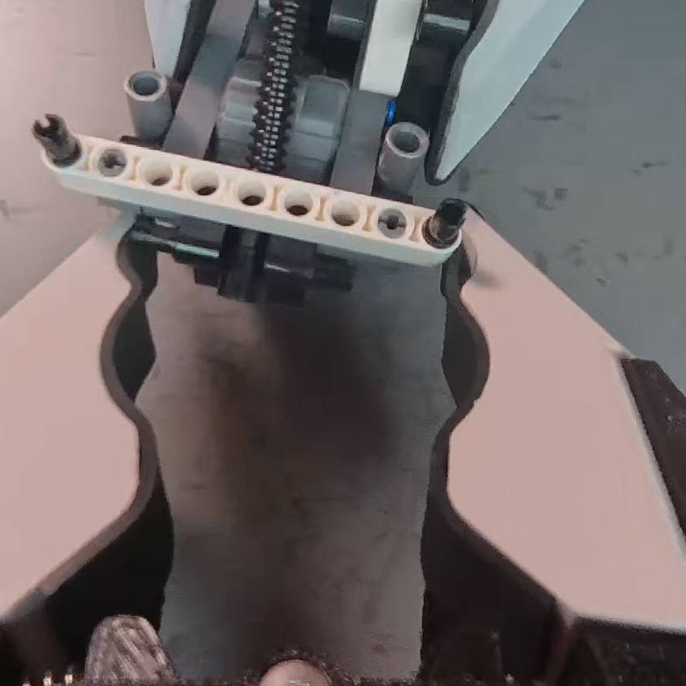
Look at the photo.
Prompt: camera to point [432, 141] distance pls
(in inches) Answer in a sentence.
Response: The distance between the lens and point [432, 141] is 5.1 inches.

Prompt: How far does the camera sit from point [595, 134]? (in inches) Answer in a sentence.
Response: The distance between the lens and point [595, 134] is 7.6 inches.

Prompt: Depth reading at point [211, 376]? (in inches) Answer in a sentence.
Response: Measured from the camera, point [211, 376] is 6.3 inches away.

